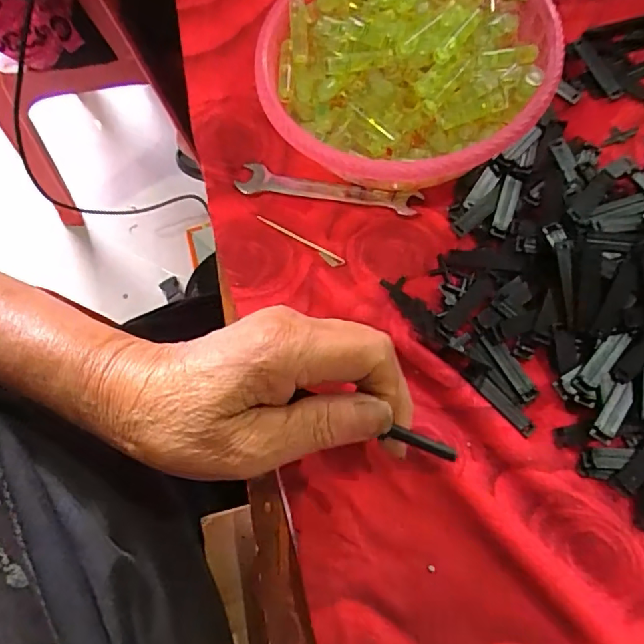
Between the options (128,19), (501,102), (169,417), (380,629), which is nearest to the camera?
(169,417)

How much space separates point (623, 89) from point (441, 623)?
13.06 inches

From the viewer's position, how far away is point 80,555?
0.219 metres

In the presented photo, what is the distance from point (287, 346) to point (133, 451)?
0.080 metres

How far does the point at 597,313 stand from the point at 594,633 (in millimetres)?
152

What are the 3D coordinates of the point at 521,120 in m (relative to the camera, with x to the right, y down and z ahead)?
(0.104, -0.106, 0.278)

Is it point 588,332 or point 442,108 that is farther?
point 442,108

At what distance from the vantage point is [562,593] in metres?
0.251

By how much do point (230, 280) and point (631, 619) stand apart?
0.869 feet

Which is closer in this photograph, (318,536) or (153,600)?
(153,600)

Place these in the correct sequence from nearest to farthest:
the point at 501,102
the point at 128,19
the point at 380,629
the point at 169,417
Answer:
the point at 169,417 → the point at 380,629 → the point at 501,102 → the point at 128,19

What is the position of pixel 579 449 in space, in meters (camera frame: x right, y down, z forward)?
(0.131, 0.065, 0.274)

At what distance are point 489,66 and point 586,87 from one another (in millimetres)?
84

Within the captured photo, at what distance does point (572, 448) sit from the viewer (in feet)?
0.902

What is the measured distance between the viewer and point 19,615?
0.176 meters

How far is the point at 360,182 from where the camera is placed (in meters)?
0.324

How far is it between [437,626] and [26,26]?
63.0cm

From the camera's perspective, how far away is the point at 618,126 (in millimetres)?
329

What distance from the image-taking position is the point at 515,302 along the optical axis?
294 mm

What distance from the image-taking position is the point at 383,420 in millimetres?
213

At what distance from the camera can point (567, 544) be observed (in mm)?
262

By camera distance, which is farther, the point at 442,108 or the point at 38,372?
the point at 442,108

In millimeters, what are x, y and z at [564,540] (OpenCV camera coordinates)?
(119, 107, 263)
